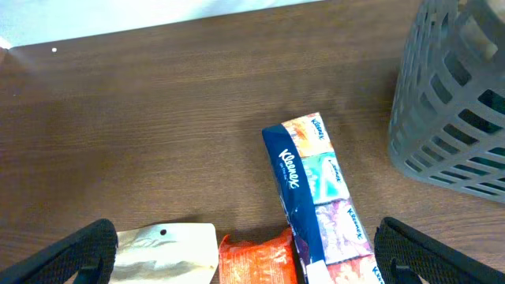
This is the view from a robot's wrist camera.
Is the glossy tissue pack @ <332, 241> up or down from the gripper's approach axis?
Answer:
Down
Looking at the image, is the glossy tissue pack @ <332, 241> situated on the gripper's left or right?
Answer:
right
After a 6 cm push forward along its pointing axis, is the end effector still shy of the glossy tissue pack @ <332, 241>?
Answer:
Yep
